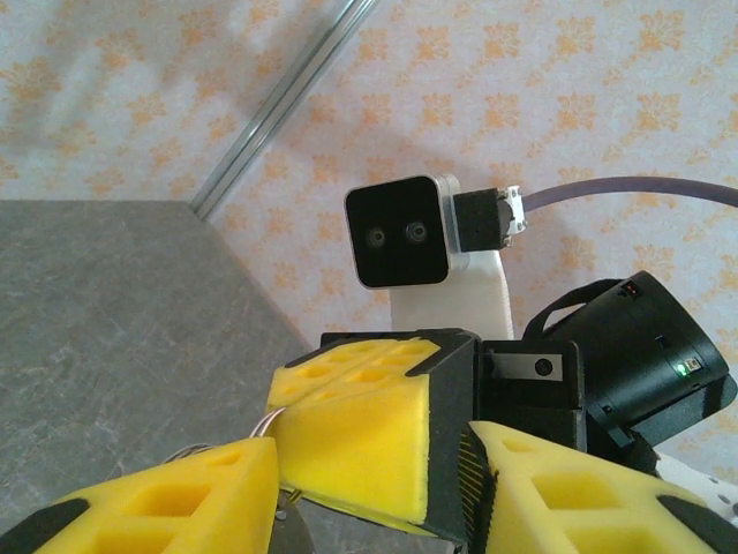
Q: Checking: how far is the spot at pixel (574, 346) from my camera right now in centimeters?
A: Around 15.5cm
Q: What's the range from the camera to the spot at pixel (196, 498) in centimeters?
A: Around 7.2cm
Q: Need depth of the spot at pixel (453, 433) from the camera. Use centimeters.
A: Around 11.7cm
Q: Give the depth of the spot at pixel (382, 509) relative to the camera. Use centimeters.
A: Around 9.6cm
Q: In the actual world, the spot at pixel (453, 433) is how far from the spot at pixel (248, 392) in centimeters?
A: Around 51.8cm
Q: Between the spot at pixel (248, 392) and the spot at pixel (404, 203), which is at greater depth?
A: The spot at pixel (248, 392)
